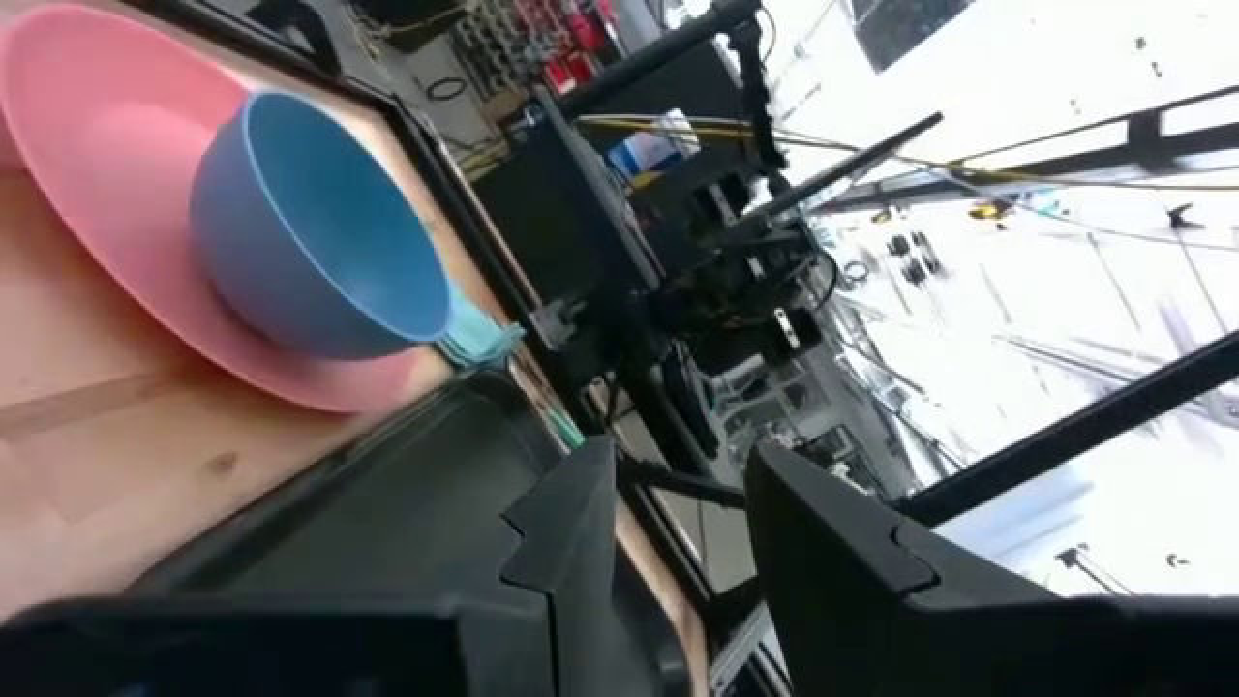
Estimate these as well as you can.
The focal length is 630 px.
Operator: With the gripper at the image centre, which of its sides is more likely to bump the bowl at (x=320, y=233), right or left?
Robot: Left.
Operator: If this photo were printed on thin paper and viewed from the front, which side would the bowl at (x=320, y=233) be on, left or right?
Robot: Left.
